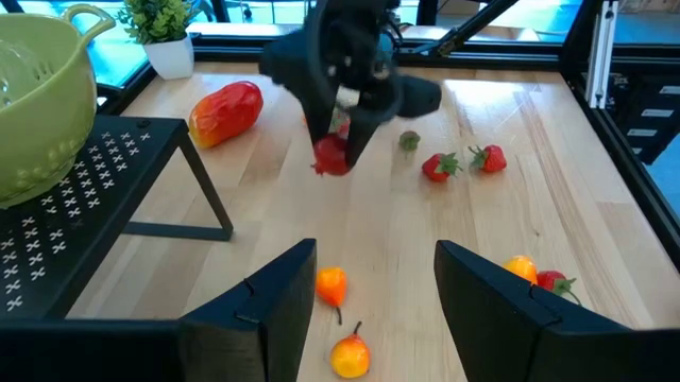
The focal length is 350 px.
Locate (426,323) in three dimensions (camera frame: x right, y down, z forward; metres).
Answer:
(0.075, 0.115, 0.306)

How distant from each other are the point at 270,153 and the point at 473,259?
40.8 centimetres

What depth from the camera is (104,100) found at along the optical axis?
0.545 metres

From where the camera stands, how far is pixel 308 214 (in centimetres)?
39.4

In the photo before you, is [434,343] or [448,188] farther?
[448,188]

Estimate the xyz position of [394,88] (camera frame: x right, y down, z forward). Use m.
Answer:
(0.042, -0.086, 0.278)

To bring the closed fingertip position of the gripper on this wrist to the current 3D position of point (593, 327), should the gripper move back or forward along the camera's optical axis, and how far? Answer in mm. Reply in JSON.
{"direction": "back", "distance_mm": 53}

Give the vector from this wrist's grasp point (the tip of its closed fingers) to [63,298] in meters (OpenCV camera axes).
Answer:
(-0.151, 0.033, 0.062)

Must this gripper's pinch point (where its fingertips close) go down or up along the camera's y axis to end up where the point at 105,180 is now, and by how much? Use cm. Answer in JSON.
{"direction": "up", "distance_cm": 2.8}

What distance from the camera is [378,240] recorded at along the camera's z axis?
36.8 centimetres

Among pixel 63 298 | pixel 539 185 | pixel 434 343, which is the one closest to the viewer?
pixel 63 298

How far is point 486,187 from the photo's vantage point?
414 mm

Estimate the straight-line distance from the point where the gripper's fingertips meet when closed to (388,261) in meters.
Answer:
0.247

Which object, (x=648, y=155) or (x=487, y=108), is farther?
(x=648, y=155)

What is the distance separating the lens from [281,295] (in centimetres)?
6.8

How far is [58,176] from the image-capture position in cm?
21.8

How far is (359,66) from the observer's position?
284 millimetres

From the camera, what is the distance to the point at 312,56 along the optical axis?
0.258 meters

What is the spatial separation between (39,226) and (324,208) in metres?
0.254

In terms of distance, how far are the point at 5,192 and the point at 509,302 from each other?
238mm

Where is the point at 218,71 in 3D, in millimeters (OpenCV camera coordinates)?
(-229, -226, 628)

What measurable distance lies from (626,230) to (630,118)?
38.0 cm

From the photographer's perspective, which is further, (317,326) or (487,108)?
(487,108)

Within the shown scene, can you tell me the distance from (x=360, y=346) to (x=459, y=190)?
22.6cm

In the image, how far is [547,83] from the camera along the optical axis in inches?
22.40

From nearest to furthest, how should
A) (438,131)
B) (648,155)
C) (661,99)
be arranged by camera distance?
(438,131)
(661,99)
(648,155)

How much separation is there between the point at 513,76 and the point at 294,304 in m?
0.633
